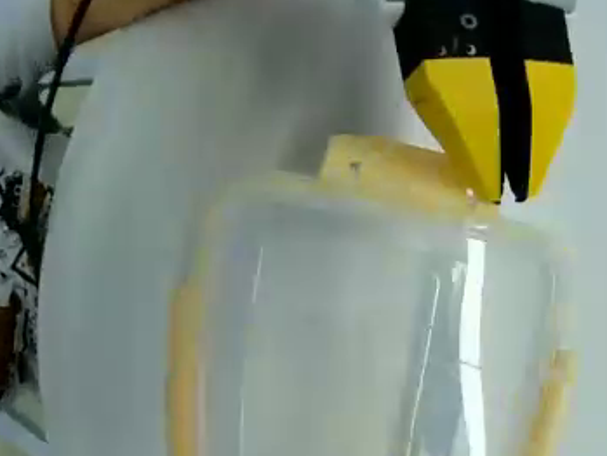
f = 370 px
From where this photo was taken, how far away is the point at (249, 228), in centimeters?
about 19.9 centimeters

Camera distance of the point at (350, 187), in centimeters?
about 11.9 centimeters

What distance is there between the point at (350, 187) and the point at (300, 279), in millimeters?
about 85 millimeters

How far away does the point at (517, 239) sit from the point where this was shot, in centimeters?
about 18.6 centimeters

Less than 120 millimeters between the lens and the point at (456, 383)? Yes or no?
no

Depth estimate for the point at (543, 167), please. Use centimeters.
about 9.7 centimeters

